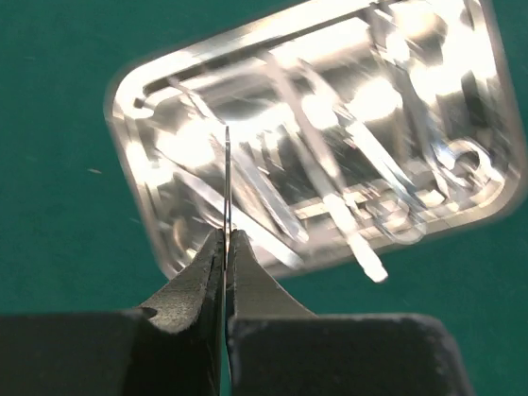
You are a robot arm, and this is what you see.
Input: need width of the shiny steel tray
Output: approx. 25.7cm
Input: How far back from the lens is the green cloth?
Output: approx. 25.8cm
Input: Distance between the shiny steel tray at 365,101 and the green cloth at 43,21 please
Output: approx. 23.0cm
